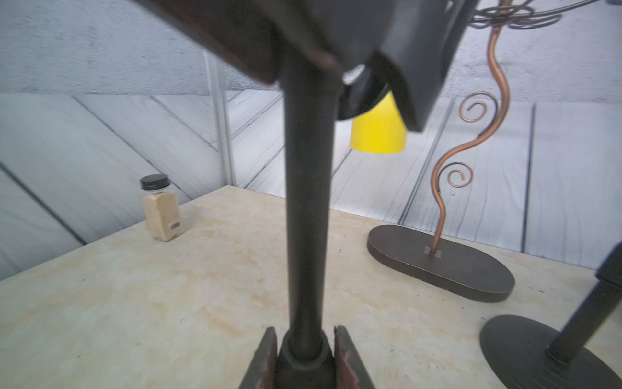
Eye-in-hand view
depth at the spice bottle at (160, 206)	368 millimetres
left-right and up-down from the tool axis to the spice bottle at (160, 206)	left 251 millimetres, down 75 millimetres
